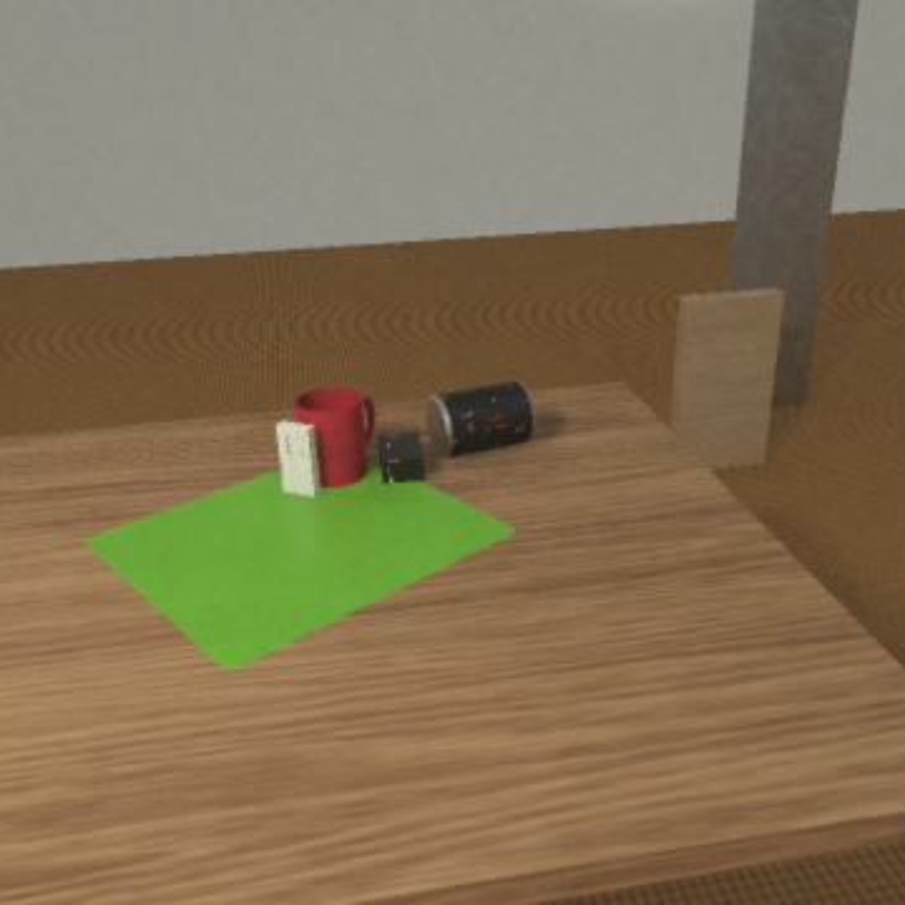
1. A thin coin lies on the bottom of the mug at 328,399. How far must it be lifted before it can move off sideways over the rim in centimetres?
8.7
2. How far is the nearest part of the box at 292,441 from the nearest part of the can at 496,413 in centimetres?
14.8
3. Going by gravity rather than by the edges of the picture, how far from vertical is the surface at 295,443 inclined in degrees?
1
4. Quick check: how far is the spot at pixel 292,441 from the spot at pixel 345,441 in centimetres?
5.7
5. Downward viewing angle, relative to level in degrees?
24
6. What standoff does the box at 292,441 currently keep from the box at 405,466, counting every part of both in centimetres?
6.8
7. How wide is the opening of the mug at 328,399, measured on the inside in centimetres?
7.1
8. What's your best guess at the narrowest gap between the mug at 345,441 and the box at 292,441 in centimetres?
0.9
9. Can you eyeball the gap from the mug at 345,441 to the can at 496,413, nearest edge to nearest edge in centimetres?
6.0
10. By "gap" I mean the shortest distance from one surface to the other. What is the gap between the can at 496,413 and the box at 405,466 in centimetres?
1.7
